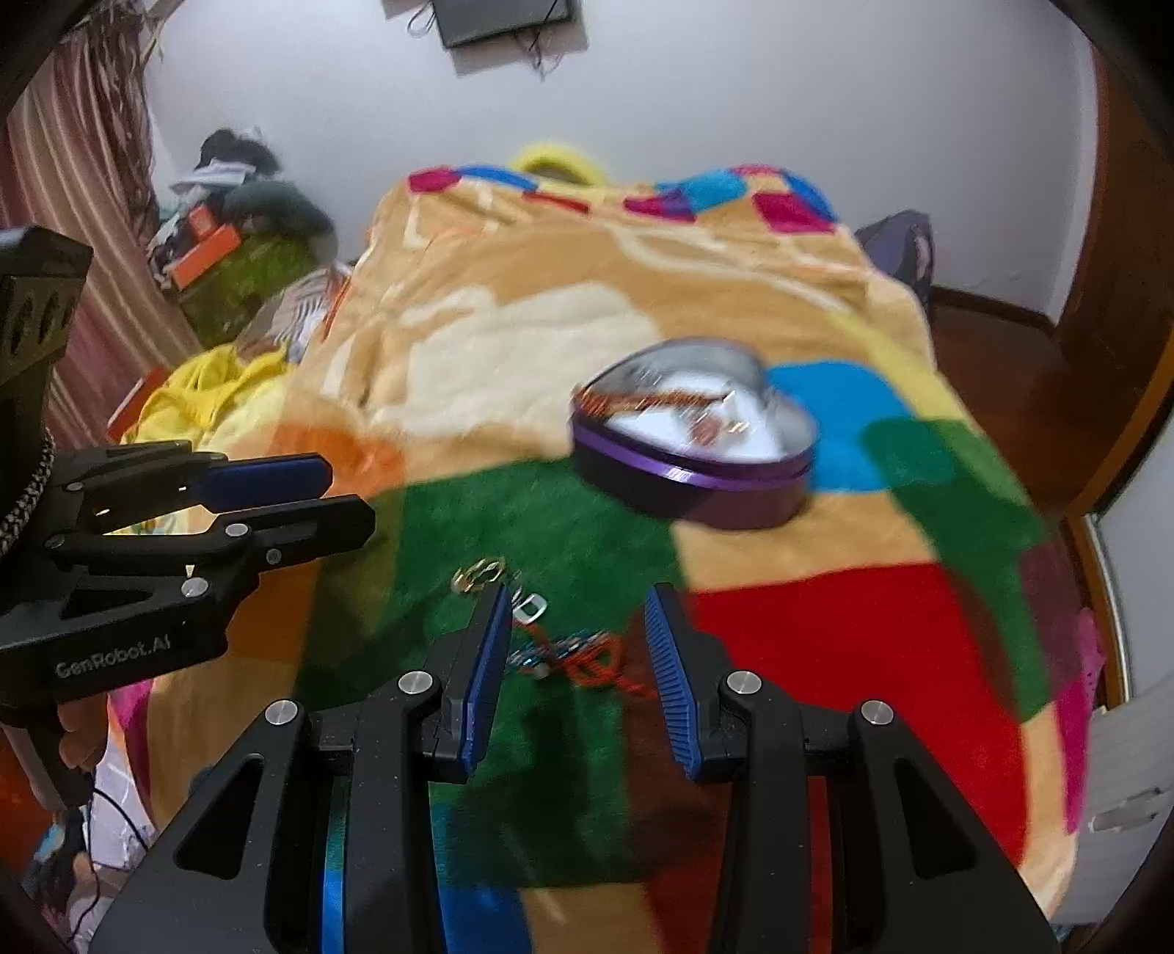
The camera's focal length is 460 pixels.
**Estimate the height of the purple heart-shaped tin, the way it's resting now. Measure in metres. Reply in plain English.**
The purple heart-shaped tin stands 0.030 m high.

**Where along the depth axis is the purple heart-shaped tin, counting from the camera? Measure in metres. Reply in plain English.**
The picture puts the purple heart-shaped tin at a depth of 0.163 m.

